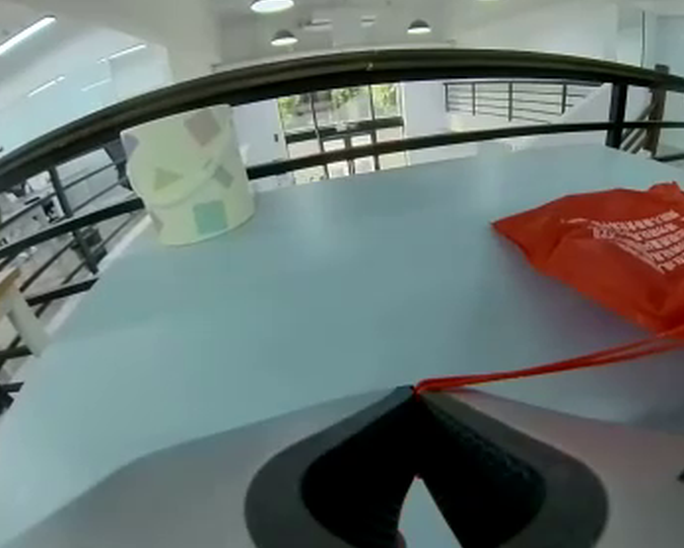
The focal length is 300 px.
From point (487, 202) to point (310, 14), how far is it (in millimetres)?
6164

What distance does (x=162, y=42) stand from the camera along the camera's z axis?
3.319 metres

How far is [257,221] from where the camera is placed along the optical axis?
473 mm

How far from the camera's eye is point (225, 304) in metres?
0.299

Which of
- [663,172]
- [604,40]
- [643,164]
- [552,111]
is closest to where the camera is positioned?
[663,172]

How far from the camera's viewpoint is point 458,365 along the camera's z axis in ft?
0.612

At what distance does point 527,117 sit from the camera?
406.7 cm

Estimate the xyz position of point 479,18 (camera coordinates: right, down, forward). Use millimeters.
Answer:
(2433, -4914, 4055)

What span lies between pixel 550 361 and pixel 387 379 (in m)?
0.111

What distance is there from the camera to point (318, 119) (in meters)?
5.675

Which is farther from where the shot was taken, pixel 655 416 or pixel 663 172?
pixel 663 172

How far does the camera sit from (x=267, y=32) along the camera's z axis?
4.602 m

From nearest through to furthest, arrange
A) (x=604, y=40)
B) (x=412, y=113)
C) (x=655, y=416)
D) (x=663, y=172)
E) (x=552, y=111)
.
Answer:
(x=655, y=416), (x=663, y=172), (x=604, y=40), (x=552, y=111), (x=412, y=113)

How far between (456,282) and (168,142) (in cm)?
41.2

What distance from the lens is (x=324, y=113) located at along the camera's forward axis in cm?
567.4

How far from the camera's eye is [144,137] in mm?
366

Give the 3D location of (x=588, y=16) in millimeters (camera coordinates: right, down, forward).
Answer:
(3336, -3673, 2348)

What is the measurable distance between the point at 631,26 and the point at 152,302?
5.932m

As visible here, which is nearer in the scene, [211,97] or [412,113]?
[211,97]

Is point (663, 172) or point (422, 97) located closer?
point (663, 172)

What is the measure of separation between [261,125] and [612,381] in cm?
660.3

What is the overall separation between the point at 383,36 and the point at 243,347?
22.373 ft

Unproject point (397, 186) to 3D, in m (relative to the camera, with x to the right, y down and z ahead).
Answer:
(0.096, -0.157, 0.507)
